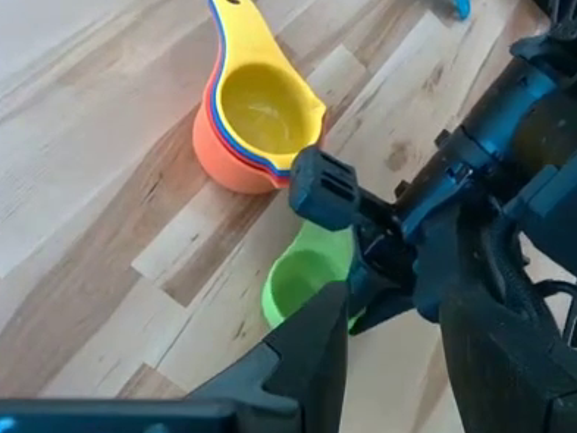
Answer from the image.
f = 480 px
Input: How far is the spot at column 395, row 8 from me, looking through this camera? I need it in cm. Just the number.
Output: 49.8
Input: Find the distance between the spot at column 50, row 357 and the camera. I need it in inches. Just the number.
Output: 11.1
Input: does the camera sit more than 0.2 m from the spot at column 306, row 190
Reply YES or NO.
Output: YES
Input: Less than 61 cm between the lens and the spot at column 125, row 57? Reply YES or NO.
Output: YES
